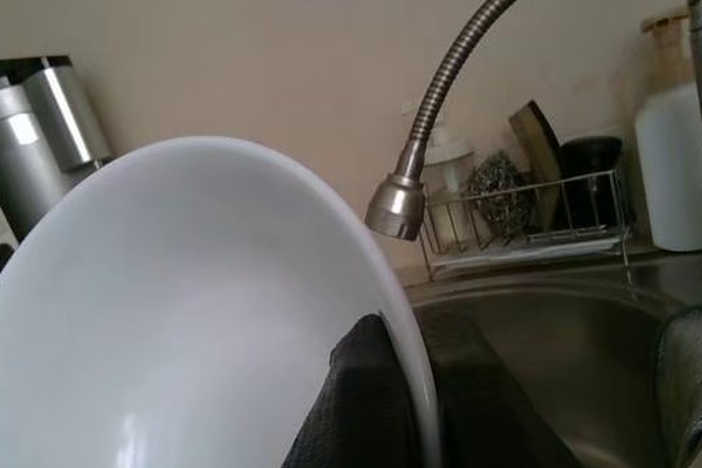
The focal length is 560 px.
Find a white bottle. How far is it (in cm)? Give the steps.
Position in the image: (667, 122)
Edges: (654, 19), (685, 251)
Size in the image = sqrt((685 - 654)**2 + (251 - 19)**2) = 234 px
True size ~ 18.5 cm
Depth = focal length * true size / size in the image = 560 * 18.5 / 234 = 44.3 cm
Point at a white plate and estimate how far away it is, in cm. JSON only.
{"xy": [143, 368], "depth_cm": 14.6}
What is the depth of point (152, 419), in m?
0.146
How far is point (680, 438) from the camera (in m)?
0.288
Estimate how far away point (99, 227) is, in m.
0.127
